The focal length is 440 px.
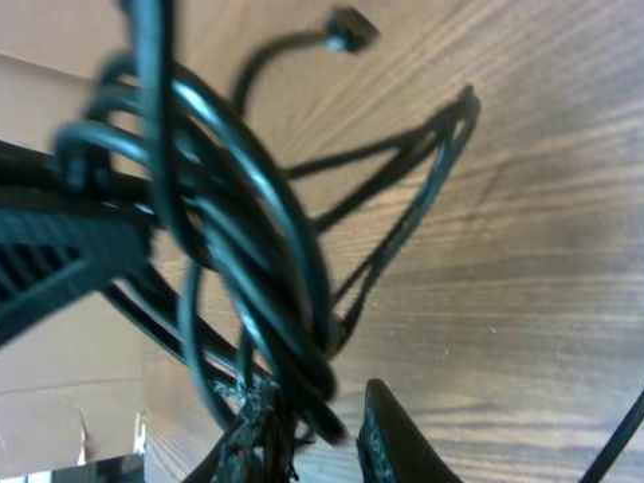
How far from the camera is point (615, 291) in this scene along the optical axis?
225 millimetres

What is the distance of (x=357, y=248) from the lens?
0.393 meters

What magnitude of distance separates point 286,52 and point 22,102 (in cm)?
66.0

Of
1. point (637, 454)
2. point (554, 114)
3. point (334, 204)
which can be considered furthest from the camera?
point (334, 204)

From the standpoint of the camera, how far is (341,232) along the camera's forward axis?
412 millimetres

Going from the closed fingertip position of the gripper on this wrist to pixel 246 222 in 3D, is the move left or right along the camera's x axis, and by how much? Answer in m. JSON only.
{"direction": "left", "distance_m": 0.017}

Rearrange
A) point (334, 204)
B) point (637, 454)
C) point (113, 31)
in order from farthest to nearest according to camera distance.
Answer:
point (113, 31) → point (334, 204) → point (637, 454)

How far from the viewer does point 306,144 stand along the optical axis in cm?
46.8

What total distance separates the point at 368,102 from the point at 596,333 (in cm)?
26.0

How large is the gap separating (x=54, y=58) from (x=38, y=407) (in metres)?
0.650

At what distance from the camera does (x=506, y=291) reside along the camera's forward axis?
0.275 m

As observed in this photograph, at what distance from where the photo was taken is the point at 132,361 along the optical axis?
927mm

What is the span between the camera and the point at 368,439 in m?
0.080

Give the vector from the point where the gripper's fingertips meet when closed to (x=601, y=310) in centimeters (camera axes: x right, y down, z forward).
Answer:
(14.9, 0.3, 13.5)

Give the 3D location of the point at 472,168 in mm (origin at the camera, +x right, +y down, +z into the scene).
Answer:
(105, -51, 299)

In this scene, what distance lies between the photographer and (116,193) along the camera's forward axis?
10.6 cm

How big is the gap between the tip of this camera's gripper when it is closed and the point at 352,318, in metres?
0.301

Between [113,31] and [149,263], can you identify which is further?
[113,31]

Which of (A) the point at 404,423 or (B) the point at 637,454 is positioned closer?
(A) the point at 404,423

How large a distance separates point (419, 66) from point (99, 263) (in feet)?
1.010

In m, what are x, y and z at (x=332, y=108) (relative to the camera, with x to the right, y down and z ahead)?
(0.010, -0.133, 0.433)

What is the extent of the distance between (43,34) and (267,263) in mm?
885

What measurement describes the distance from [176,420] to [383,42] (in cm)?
68.4

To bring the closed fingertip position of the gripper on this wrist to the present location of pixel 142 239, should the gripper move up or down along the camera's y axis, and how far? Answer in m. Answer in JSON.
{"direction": "up", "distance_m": 0.035}

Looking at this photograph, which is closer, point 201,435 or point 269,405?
point 269,405

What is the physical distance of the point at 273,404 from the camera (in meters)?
0.079

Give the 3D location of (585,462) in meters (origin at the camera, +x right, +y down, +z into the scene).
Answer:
(0.144, 0.121, 0.233)
